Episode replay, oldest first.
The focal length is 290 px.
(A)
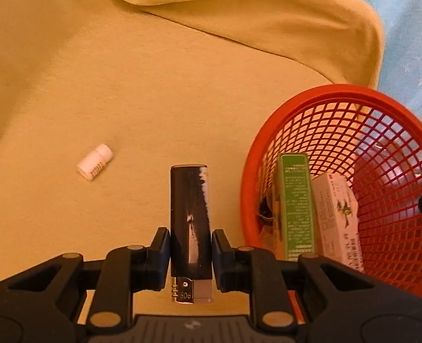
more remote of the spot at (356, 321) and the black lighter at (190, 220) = The black lighter at (190, 220)
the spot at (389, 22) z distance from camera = 0.560 metres
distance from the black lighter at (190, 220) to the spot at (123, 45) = 0.449 metres
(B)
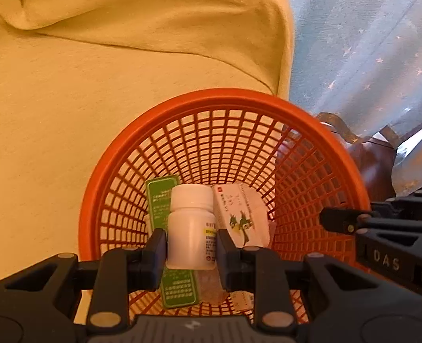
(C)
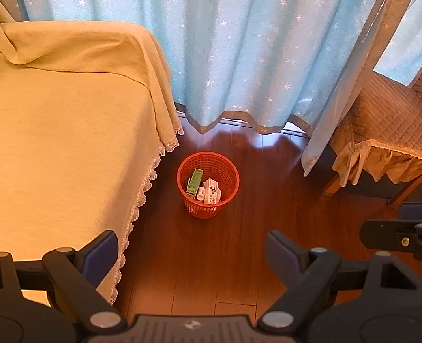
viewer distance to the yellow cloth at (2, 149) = 0.671 metres
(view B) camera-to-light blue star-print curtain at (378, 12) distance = 0.477 metres
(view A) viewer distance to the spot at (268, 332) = 0.061 metres
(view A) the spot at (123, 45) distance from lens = 0.490 metres
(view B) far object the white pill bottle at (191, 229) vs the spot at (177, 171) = The spot at (177, 171)
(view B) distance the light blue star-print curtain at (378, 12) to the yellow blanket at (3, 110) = 0.730 metres
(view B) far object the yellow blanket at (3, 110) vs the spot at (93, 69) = The spot at (93, 69)
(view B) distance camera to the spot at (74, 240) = 0.337 metres
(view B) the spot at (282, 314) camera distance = 0.065 metres
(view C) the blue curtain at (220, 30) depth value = 0.871 metres
